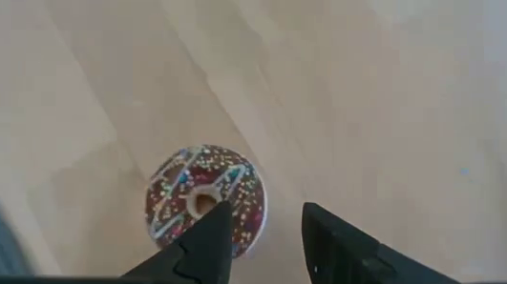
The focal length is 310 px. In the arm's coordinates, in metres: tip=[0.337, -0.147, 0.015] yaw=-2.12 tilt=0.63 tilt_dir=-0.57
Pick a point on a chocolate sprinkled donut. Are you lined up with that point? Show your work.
Chocolate sprinkled donut: at (208, 193)
Spot straight below the gripper: (265, 228)
Offset right in the image ~ -0.023 m
Offset up in the image ~ 0.013 m
Image right, in the arm's axes = (cos(yaw), sin(yaw)) = (cos(-2.12), sin(-2.12)) = (-0.522, -0.853)
Image up, in the arm's axes = (-sin(yaw), cos(yaw)) = (0.853, -0.522)
Move = offset right * image right + offset up * image up = -0.023 * (-0.522, -0.853) + 0.013 * (0.853, -0.522) = (0.023, 0.013) m
Target = tip + move = (0.337, -0.147) + (0.023, 0.013) = (0.360, -0.134) m
Length of the move = sqrt(0.023**2 + 0.013**2) = 0.026 m
Lined up (within 0.02 m)? 0.026 >= 0.02, so no
